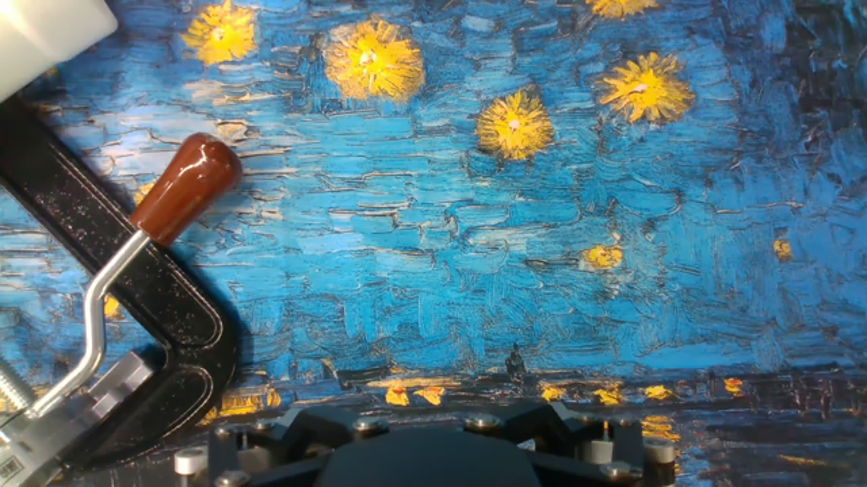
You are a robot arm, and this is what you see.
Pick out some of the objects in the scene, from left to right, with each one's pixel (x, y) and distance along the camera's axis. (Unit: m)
1. white plastic object: [35, 35]; 0.348 m
2. black metal clamp: [198, 340]; 0.406 m

